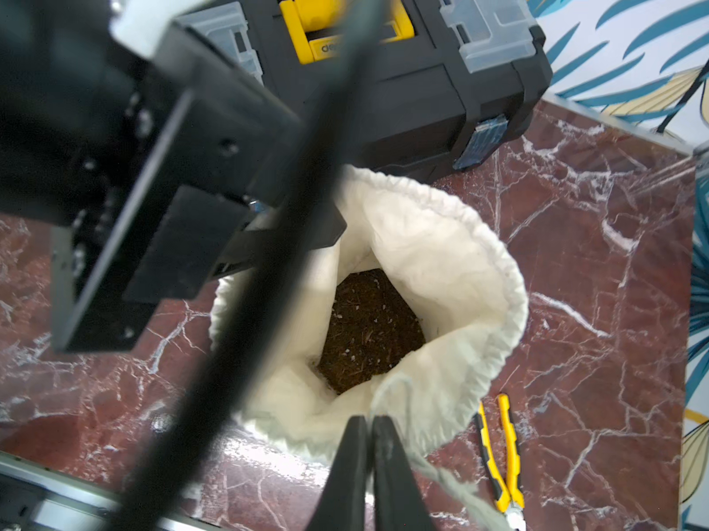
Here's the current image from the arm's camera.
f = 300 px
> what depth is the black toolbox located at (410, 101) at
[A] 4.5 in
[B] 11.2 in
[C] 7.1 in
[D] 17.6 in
B
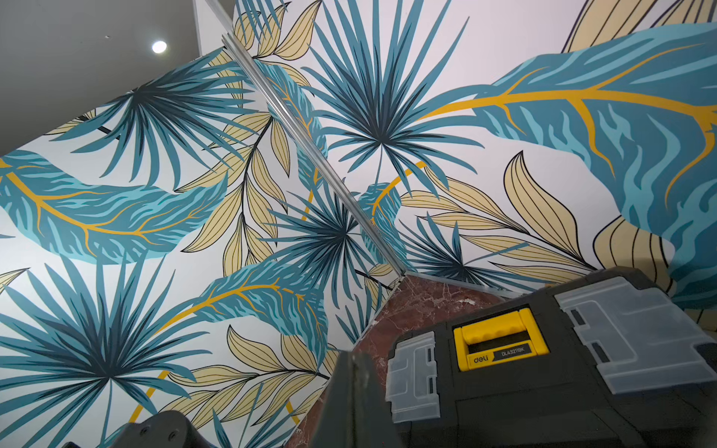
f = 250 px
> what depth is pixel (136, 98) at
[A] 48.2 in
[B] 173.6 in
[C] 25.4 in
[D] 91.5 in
C
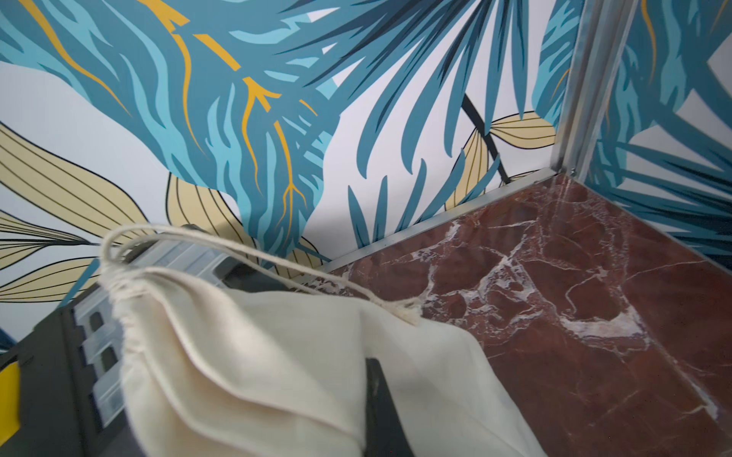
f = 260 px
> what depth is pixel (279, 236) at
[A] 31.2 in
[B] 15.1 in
B
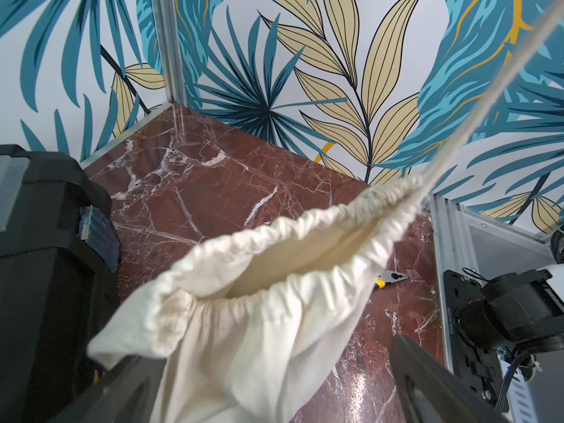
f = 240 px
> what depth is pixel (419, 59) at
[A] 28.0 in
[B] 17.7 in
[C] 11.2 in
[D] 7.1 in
B
